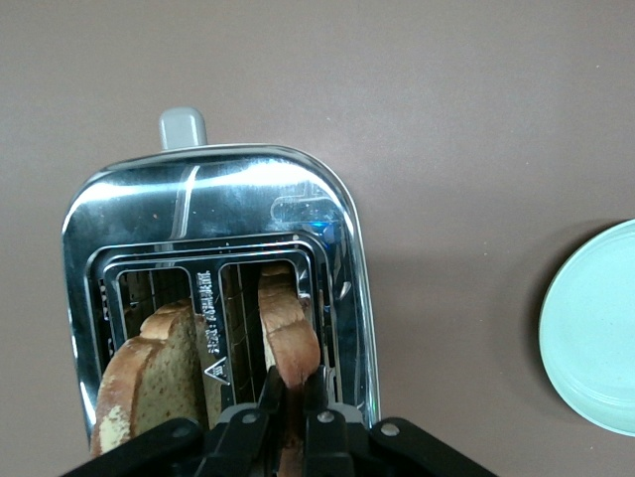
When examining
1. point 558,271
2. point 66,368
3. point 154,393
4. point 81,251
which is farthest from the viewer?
point 66,368

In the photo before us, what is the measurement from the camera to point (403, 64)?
13.22 inches

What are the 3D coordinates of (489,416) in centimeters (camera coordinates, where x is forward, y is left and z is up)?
(37.1, -16.5, -16.9)

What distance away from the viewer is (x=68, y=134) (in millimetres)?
366

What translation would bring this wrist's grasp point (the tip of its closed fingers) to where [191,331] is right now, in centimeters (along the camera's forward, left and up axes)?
(3.4, 5.6, 1.6)

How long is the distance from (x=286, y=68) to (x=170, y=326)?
0.844 ft

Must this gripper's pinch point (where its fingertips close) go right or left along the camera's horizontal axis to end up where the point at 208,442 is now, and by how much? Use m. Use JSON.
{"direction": "left", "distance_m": 0.022}

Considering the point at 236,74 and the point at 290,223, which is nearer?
the point at 290,223

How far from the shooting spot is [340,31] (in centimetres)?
33.6

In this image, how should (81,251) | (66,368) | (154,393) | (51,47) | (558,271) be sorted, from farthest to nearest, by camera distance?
(66,368) > (51,47) > (558,271) > (81,251) > (154,393)

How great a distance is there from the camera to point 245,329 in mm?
202

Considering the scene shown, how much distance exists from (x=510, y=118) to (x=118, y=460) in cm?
36.2

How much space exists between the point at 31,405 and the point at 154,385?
14.10 inches

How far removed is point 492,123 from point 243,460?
0.337m

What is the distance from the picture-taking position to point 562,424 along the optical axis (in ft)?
1.205

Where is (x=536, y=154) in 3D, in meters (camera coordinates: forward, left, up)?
(0.337, -0.191, 0.078)

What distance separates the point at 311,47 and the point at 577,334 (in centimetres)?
35.5

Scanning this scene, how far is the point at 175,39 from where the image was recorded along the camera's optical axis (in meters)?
0.347

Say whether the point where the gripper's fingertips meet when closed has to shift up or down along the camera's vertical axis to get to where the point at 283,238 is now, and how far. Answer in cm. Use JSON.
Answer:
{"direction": "up", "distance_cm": 6.4}

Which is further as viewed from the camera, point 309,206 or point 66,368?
point 66,368

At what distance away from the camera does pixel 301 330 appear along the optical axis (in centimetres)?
15.9

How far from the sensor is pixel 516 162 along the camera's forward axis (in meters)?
0.340

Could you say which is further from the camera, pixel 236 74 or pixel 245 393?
pixel 236 74

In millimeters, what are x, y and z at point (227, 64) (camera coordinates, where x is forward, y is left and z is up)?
(347, 84, 162)

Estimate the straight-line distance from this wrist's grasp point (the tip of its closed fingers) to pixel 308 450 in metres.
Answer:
0.070

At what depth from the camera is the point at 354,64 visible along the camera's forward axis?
33.9 centimetres

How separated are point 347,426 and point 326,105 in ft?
0.948
